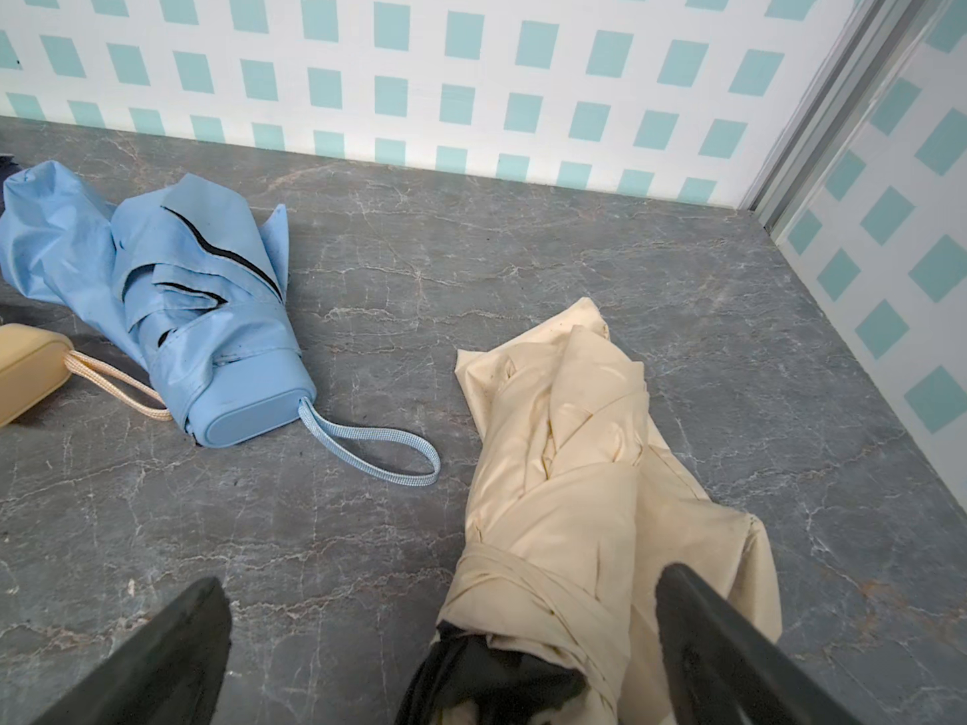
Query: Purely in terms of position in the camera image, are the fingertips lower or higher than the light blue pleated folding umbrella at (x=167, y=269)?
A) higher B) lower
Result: B) lower
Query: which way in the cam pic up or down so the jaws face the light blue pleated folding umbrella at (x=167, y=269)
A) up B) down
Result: A) up
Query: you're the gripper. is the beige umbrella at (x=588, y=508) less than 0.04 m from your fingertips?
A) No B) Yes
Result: A) No
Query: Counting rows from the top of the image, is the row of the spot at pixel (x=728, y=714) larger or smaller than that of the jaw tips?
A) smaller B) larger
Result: B) larger
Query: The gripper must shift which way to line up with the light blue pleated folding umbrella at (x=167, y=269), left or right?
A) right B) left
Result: B) left
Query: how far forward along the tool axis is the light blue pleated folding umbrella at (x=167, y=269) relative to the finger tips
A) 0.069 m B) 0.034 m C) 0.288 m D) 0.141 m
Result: D) 0.141 m
